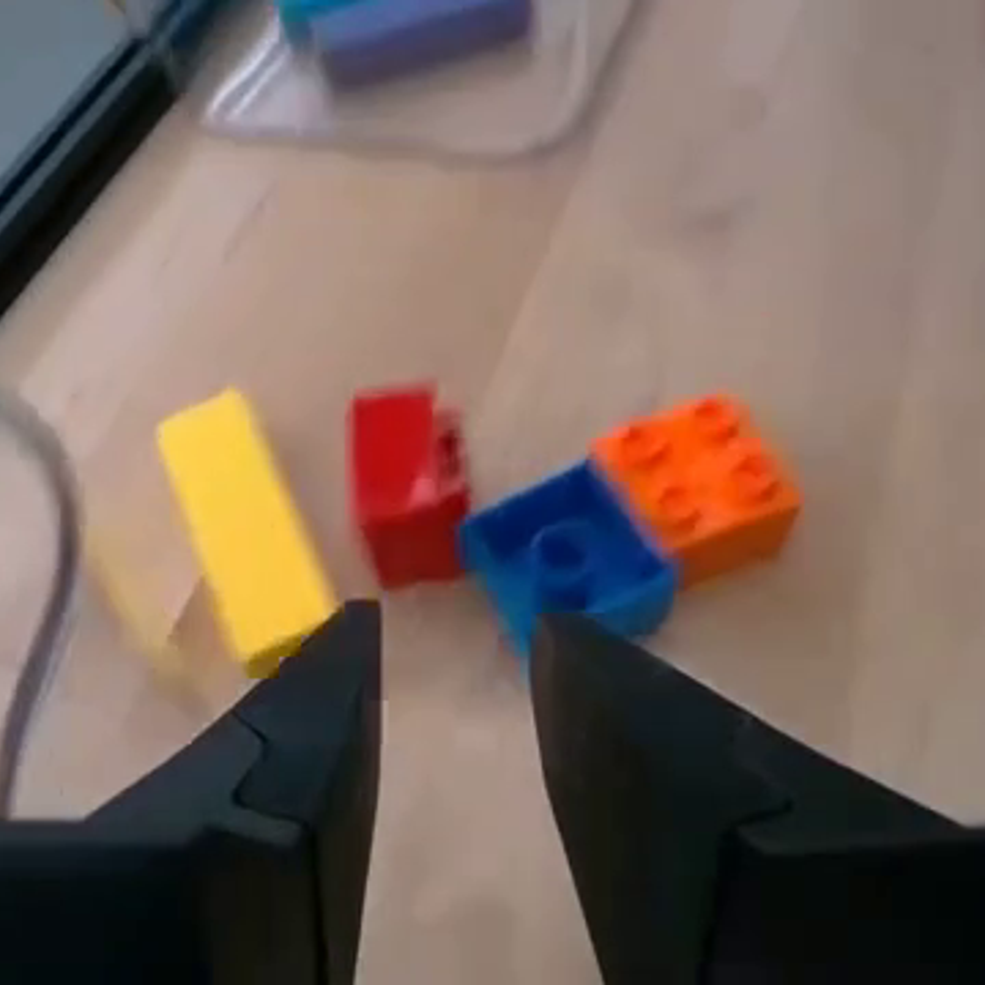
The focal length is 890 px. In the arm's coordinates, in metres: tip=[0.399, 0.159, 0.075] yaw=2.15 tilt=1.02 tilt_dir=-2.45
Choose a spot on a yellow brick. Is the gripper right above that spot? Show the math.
Yellow brick: at (272, 592)
Going straight down, the gripper lands at: (499, 840)
Offset right in the picture ~ -0.044 m
Offset up in the picture ~ 0.050 m
Picture right, in the arm's axes = (cos(yaw), sin(yaw)) = (cos(2.15), sin(2.15)) = (-0.547, 0.837)
Picture up, in the arm's axes = (-sin(yaw), cos(yaw)) = (-0.837, -0.547)
Move = offset right * picture right + offset up * picture up = -0.044 * (-0.547, 0.837) + 0.050 * (-0.837, -0.547) = (-0.018, -0.064) m
Target = tip + move = (0.399, 0.159) + (-0.018, -0.064) = (0.381, 0.095) m
Distance to move = sqrt((-0.018)**2 + (-0.064)**2) = 0.066 m
Lined up (within 0.02 m)? 0.066 >= 0.02, so no
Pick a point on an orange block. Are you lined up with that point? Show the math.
Orange block: at (690, 466)
Going straight down, the gripper lands at: (499, 840)
Offset right in the picture ~ 0.046 m
Offset up in the picture ~ 0.065 m
Picture right, in the arm's axes = (cos(yaw), sin(yaw)) = (cos(2.15), sin(2.15)) = (-0.547, 0.837)
Picture up, in the arm's axes = (-sin(yaw), cos(yaw)) = (-0.837, -0.547)
Move = offset right * picture right + offset up * picture up = 0.046 * (-0.547, 0.837) + 0.065 * (-0.837, -0.547) = (-0.080, 0.003) m
Target = tip + move = (0.399, 0.159) + (-0.080, 0.003) = (0.319, 0.162) m
Distance to move = sqrt((-0.080)**2 + 0.003**2) = 0.080 m
Lined up (within 0.02 m)? 0.080 >= 0.02, so no
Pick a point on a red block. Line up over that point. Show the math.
Red block: at (406, 441)
Going straight down, the gripper lands at: (499, 840)
Offset right in the picture ~ -0.011 m
Offset up in the picture ~ 0.072 m
Picture right, in the arm's axes = (cos(yaw), sin(yaw)) = (cos(2.15), sin(2.15)) = (-0.547, 0.837)
Picture up, in the arm's axes = (-sin(yaw), cos(yaw)) = (-0.837, -0.547)
Move = offset right * picture right + offset up * picture up = -0.011 * (-0.547, 0.837) + 0.072 * (-0.837, -0.547) = (-0.054, -0.049) m
Target = tip + move = (0.399, 0.159) + (-0.054, -0.049) = (0.345, 0.110) m
Distance to move = sqrt((-0.054)**2 + (-0.049)**2) = 0.073 m
Lined up before the move (within 0.02 m)? 0.073 >= 0.02, so no
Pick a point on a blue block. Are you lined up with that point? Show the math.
Blue block: at (559, 551)
Going straight down, the gripper lands at: (499, 840)
Offset right in the picture ~ 0.018 m
Offset up in the picture ~ 0.049 m
Picture right, in the arm's axes = (cos(yaw), sin(yaw)) = (cos(2.15), sin(2.15)) = (-0.547, 0.837)
Picture up, in the arm's axes = (-sin(yaw), cos(yaw)) = (-0.837, -0.547)
Move = offset right * picture right + offset up * picture up = 0.018 * (-0.547, 0.837) + 0.049 * (-0.837, -0.547) = (-0.051, -0.012) m
Target = tip + move = (0.399, 0.159) + (-0.051, -0.012) = (0.348, 0.147) m
Distance to move = sqrt((-0.051)**2 + (-0.012)**2) = 0.052 m
Lined up (within 0.02 m)? 0.052 >= 0.02, so no
